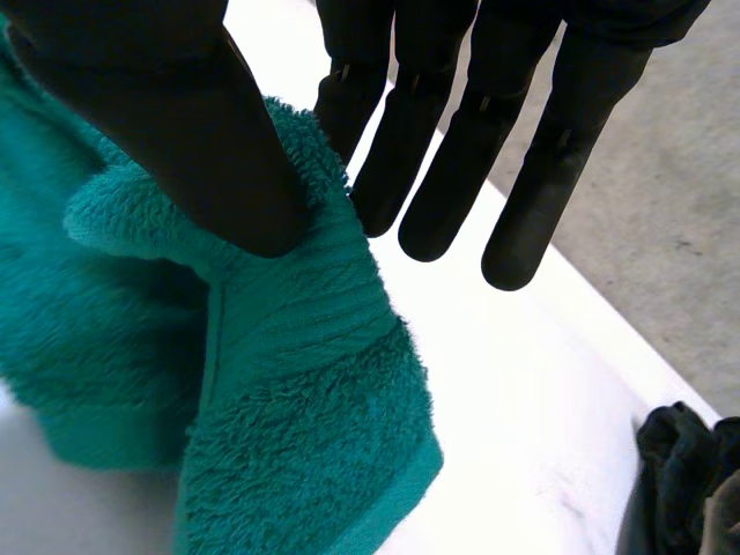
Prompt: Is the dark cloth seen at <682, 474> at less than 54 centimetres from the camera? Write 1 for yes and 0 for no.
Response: 1

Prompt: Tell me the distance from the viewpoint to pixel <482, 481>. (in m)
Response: about 0.225 metres

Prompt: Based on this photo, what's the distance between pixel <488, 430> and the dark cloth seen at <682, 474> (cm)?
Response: about 14.6 centimetres

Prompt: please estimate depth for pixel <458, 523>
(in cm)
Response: about 20.0 centimetres

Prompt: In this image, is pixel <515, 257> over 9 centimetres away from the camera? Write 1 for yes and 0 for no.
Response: 1

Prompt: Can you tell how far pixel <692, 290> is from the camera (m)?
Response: about 0.527 metres

